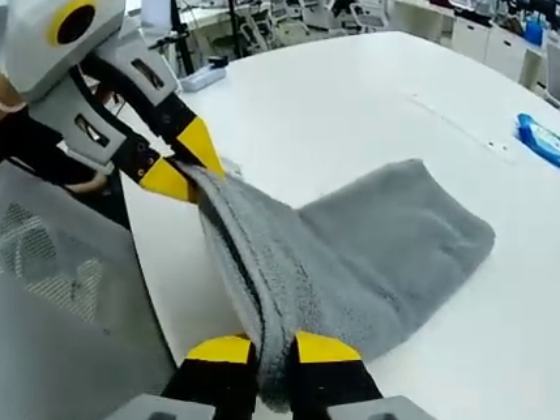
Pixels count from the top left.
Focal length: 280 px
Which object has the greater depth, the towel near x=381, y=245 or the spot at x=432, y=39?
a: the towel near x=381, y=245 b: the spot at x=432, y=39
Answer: b: the spot at x=432, y=39
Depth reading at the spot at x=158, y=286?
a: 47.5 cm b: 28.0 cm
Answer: b: 28.0 cm
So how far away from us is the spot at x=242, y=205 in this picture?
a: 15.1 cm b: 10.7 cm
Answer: a: 15.1 cm
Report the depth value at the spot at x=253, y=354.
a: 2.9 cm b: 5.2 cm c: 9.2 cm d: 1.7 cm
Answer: c: 9.2 cm
